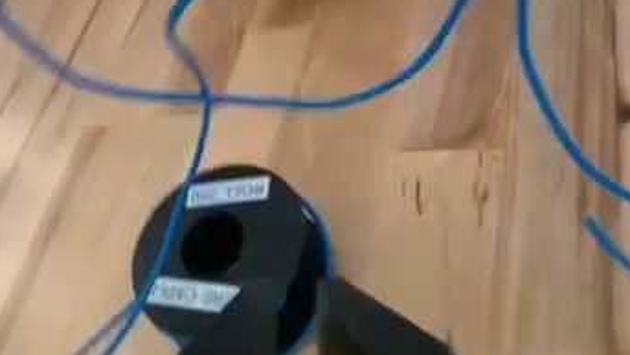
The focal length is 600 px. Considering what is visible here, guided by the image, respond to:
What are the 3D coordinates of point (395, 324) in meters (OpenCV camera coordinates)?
(0.011, 0.021, 0.084)

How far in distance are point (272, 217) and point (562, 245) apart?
0.308ft

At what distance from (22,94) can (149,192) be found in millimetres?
151

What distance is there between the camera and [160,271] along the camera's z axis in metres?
0.21

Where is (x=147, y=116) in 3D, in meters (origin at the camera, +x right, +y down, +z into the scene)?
(-0.089, -0.032, 0.308)

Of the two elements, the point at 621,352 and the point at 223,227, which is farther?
the point at 223,227

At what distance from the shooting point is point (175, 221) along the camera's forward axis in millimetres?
216

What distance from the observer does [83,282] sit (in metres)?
0.26

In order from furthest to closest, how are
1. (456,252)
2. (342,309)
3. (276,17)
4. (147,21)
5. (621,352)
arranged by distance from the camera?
(147,21) → (276,17) → (456,252) → (621,352) → (342,309)

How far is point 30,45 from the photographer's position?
396 mm

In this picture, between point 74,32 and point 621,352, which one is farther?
point 74,32

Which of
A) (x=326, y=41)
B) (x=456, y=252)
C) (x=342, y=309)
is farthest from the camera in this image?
(x=326, y=41)

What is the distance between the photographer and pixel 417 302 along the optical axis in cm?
20.6

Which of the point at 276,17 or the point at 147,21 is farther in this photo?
the point at 147,21

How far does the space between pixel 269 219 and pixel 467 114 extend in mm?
91

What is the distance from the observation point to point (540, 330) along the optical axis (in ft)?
0.62

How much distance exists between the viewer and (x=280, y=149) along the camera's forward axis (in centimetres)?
26.4

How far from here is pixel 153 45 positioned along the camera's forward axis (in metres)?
0.34

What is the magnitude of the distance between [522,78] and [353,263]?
9.7 cm

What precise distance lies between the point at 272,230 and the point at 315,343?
0.04m

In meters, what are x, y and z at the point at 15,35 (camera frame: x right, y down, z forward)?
(-0.217, -0.103, 0.410)

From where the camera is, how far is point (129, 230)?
0.27 m

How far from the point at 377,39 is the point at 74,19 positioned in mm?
226
